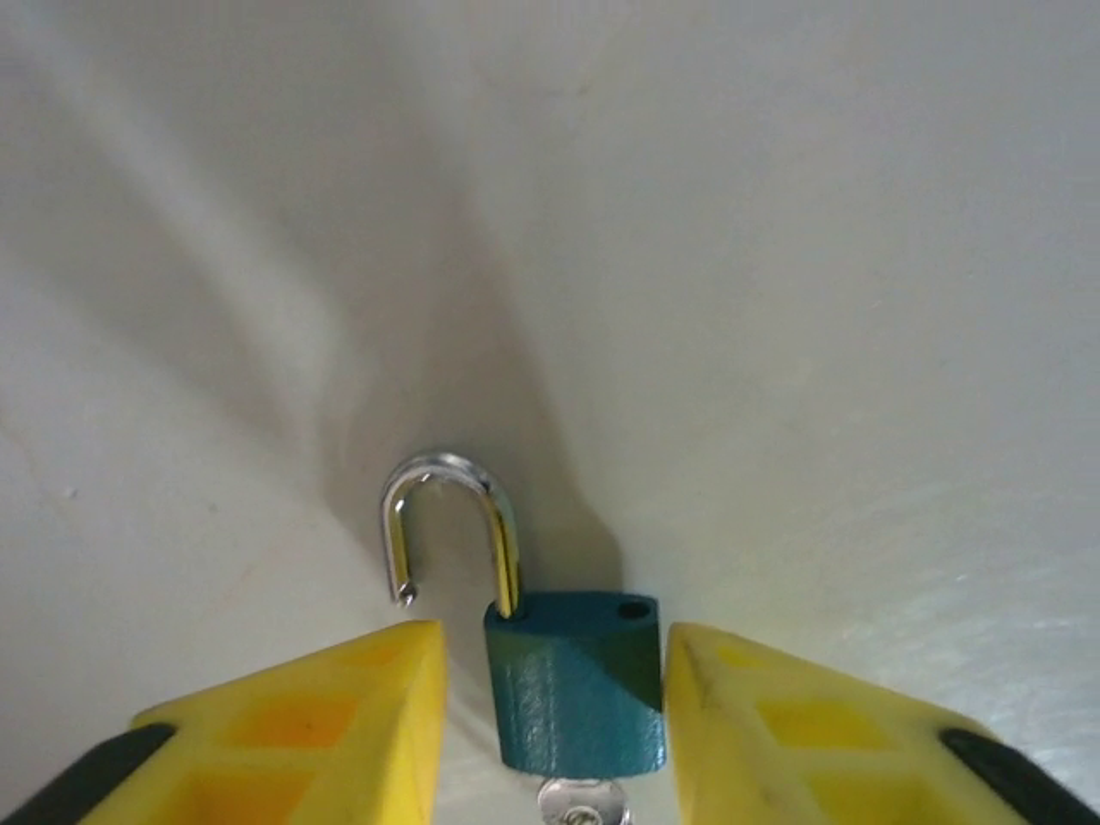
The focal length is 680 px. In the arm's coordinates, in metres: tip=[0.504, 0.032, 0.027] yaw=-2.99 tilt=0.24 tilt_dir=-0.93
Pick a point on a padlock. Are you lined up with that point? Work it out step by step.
Padlock: pixel (576, 688)
Going straight down, the gripper lands at: (556, 653)
Offset right in the picture ≈ 0.003 m
Offset up in the picture ≈ -0.002 m
Picture right, in the arm's axes = (cos(yaw), sin(yaw)) = (cos(-2.99), sin(-2.99)) = (-0.989, -0.151)
Picture up, in the arm's axes = (-sin(yaw), cos(yaw)) = (0.151, -0.989)
Move = offset right × picture right + offset up × picture up = 0.003 × (-0.989, -0.151) + (-0.002) × (0.151, -0.989) = (-0.003, 0.002) m
Target = tip + move = (0.504, 0.032) + (-0.003, 0.002) = (0.501, 0.034) m
Distance to move = √((-0.003)² + 0.002²) = 0.004 m
Lined up (within 0.02 m)? 0.004 < 0.02, so yes
